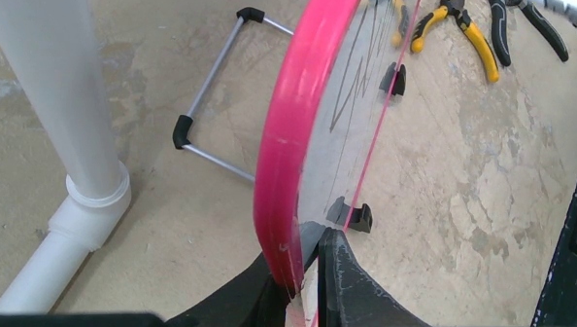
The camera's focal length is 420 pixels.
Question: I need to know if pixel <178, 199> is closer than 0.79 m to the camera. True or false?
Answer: True.

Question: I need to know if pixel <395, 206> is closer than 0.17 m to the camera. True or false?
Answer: False.

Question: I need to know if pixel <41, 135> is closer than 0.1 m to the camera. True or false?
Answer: False.

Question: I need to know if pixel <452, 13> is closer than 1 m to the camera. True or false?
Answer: True.

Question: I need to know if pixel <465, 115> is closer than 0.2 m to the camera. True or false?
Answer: False.

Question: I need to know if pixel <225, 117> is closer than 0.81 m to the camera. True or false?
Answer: True.

